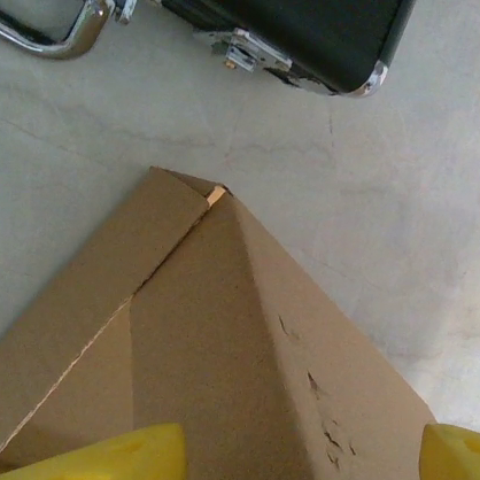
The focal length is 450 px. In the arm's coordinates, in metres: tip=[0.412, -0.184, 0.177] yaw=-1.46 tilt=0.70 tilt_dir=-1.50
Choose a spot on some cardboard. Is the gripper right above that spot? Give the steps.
Cardboard: at (183, 318)
Where the gripper would land: (76, 237)
Gap right in the picture ≈ 0.010 m
Gap up in the picture ≈ -0.009 m
Picture right, in the arm's axes = (cos(yaw), sin(yaw)) = (cos(-1.46), sin(-1.46)) = (0.111, -0.994)
Picture up, in the arm's axes = (-sin(yaw), cos(yaw)) = (0.994, 0.111)
Move = gap right × picture right + gap up × picture up = 0.010 × (0.111, -0.994) + (-0.009) × (0.994, 0.111) = (-0.008, -0.011) m
Target = tip + move = (0.412, -0.184) + (-0.008, -0.011) = (0.404, -0.195) m
Distance to move = √((-0.008)² + (-0.011)²) = 0.014 m
Lined up (within 0.02 m)? 0.014 < 0.02, so yes
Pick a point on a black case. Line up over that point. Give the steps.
Black case: at (338, 43)
Where the gripper would land: (76, 237)
Gap right in the picture ≈ 0.087 m
Gap up in the picture ≈ 0.074 m
Picture right, in the arm's axes = (cos(yaw), sin(yaw)) = (cos(-1.46), sin(-1.46)) = (0.111, -0.994)
Picture up, in the arm's axes = (-sin(yaw), cos(yaw)) = (0.994, 0.111)
Move = gap right × picture right + gap up × picture up = 0.087 × (0.111, -0.994) + 0.074 × (0.994, 0.111) = (0.083, -0.078) m
Target = tip + move = (0.412, -0.184) + (0.083, -0.078) = (0.495, -0.262) m
Distance to move = √(0.083² + (-0.078)²) = 0.114 m
Already lined up (within 0.02 m)? 0.114 ≥ 0.02, so no
